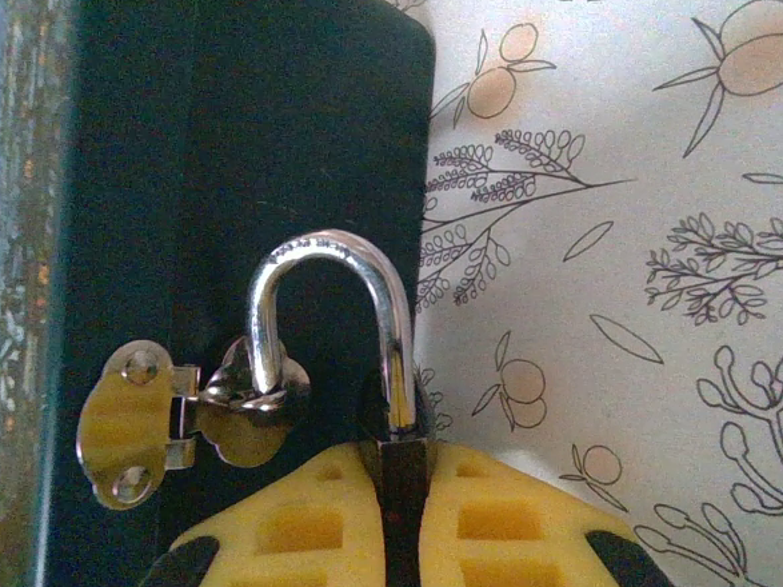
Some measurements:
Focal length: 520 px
Up/down to aim the jaws at the silver shackle at (339,246) (camera frame): up
the silver shackle at (339,246) ahead of fingertips along the gripper's pointing direction: 7 millimetres
sideways offset of the silver shackle at (339,246) from fingertips: left: 10 millimetres
gripper tip distance to the padlock at (398,512): 13 millimetres
